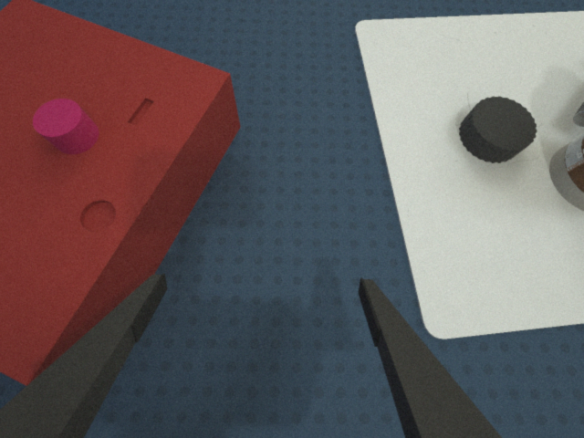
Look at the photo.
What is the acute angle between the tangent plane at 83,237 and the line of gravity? about 90°
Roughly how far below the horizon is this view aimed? about 70°
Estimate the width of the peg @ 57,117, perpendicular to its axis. about 26 millimeters
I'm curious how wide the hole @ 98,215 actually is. about 19 millimeters
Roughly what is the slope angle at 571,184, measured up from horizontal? about 89°
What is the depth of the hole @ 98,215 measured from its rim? about 3 millimeters
